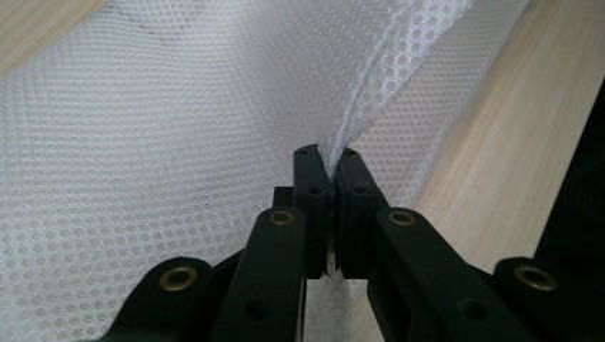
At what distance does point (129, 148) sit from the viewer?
14.9cm

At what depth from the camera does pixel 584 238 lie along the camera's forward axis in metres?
0.173

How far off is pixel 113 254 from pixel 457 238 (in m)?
0.152

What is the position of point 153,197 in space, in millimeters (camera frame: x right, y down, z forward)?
(-67, 12, 138)

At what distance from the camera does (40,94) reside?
145 millimetres

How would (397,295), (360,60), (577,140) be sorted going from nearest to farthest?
(397,295) < (360,60) < (577,140)

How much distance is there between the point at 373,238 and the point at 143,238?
96 mm

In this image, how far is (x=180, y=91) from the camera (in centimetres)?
16.7

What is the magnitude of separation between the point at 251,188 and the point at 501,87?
150mm

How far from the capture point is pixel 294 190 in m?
0.087

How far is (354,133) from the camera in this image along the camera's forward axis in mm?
104

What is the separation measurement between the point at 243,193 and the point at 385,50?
0.278 feet

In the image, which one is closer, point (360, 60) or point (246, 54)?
point (360, 60)

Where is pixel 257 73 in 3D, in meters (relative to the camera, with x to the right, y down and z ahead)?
(-0.025, -0.053, 0.168)

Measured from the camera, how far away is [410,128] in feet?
0.518

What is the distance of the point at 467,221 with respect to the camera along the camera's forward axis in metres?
0.152

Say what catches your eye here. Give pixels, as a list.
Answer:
- mesh [177, 143]

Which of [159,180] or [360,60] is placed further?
[159,180]
